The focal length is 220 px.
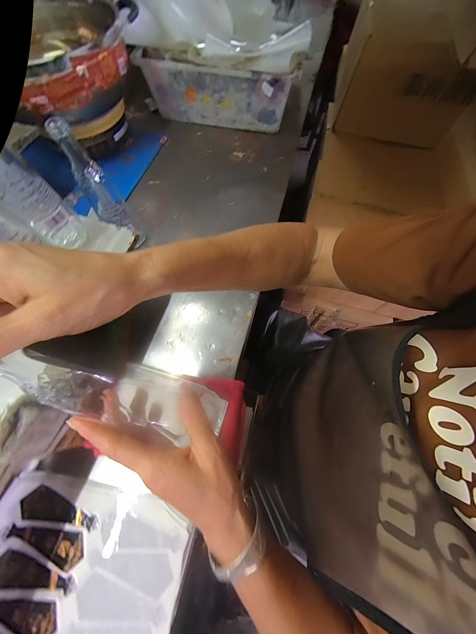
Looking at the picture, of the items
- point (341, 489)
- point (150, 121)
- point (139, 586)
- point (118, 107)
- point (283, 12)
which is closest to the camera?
point (341, 489)

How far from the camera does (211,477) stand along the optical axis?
0.171m

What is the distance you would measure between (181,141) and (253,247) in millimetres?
587

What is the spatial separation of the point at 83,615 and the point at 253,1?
4.098 feet

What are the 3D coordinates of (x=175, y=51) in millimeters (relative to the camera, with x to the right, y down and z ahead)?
(-155, -657, 534)

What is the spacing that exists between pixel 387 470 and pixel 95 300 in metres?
0.250

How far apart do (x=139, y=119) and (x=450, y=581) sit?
0.988m

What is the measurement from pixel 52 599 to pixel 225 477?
31.4 cm

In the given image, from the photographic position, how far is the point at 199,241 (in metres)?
0.183

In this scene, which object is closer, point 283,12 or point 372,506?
point 372,506

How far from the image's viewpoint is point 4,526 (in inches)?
10.96

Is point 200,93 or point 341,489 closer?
point 341,489

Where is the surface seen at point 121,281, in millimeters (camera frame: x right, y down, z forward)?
(-77, -24, 143)

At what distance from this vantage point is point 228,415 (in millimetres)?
280

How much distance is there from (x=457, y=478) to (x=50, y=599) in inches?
17.92

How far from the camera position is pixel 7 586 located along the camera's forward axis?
0.266m

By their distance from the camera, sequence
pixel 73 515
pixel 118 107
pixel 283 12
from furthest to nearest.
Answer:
pixel 283 12
pixel 118 107
pixel 73 515

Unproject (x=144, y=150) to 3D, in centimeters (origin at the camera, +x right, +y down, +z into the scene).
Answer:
(-25.2, -44.9, 58.2)

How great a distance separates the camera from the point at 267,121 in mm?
592

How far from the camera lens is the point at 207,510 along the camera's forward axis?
0.170 meters

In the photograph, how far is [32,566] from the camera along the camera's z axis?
274 mm

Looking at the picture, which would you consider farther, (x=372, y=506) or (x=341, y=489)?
(x=341, y=489)

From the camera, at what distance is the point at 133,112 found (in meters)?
0.648
